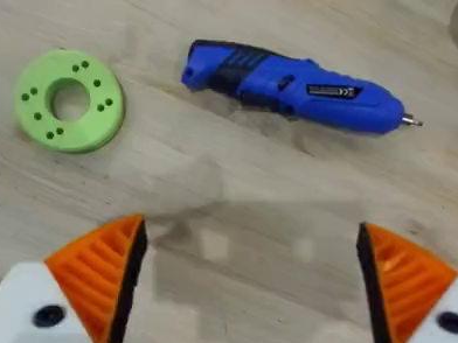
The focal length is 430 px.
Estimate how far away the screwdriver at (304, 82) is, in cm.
37.8
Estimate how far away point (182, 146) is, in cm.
39.8
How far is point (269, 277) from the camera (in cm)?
40.5
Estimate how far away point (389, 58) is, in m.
0.43
